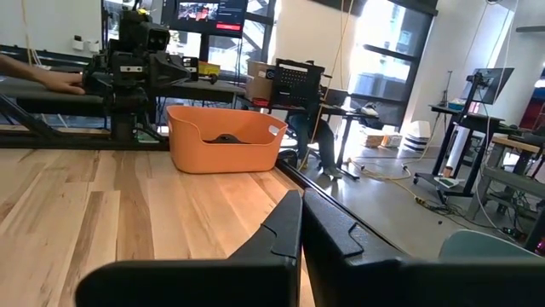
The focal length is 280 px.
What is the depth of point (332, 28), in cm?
397.8
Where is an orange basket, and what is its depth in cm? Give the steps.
Location: (237, 154)
Edges: (169, 138), (279, 146)
Size in the image = sqrt((279 - 169)^2 + (146 - 138)^2) = 110 px
Physical size: about 24.8 cm
Depth = focal length * physical size / size in the image = 280 * 24.8 / 110 = 63.1 cm
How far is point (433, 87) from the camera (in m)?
5.066
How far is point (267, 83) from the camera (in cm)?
241.9
